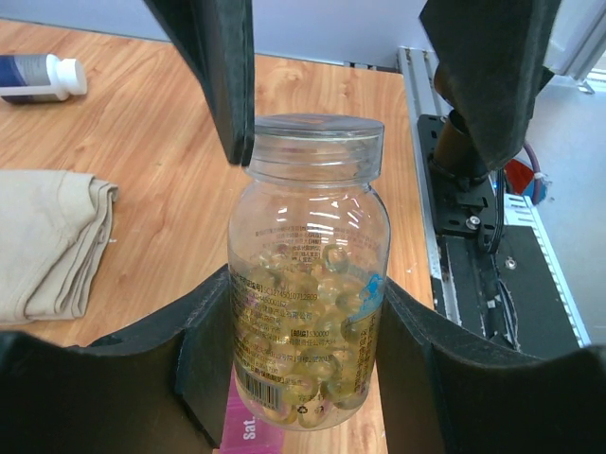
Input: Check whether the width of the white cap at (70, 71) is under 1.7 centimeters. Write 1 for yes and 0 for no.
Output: 0
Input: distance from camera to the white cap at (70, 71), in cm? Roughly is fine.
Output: Around 42 centimeters.
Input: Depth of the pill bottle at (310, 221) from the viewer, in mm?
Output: Around 93 millimeters.
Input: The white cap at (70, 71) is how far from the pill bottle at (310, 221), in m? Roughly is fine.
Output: Around 0.46 meters.
